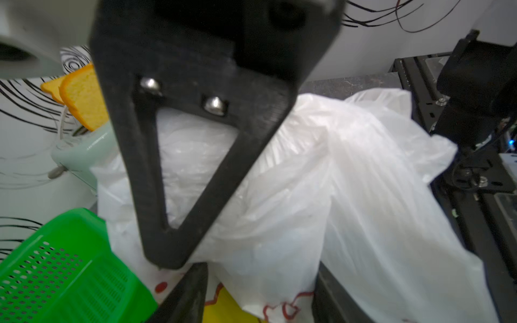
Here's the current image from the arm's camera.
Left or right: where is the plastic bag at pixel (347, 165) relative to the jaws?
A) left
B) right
B)
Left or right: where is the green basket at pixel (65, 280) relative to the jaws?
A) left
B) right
A)
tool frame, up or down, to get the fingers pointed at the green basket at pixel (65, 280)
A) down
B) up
A)
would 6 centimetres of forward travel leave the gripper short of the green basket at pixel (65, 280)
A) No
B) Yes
B)
